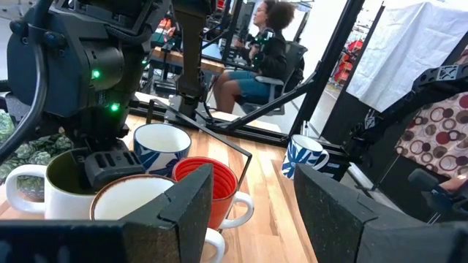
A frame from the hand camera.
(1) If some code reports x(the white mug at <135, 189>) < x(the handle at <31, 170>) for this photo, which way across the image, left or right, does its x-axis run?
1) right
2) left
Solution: 2
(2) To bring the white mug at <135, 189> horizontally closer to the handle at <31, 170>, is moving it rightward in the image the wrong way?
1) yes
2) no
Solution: 1
